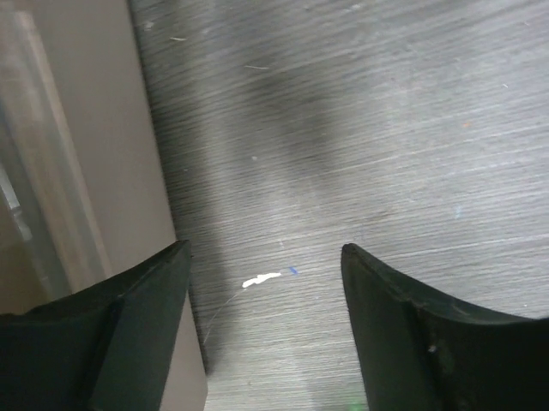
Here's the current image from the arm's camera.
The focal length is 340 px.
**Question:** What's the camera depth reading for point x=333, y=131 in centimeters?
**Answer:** 19.9 cm

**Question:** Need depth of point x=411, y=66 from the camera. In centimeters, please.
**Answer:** 17.9 cm

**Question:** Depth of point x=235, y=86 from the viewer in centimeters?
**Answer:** 19.7 cm

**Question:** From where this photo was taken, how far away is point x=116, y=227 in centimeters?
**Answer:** 15.7 cm

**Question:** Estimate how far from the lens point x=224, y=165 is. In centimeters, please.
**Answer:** 21.8 cm

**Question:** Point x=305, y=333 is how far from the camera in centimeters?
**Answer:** 26.5 cm

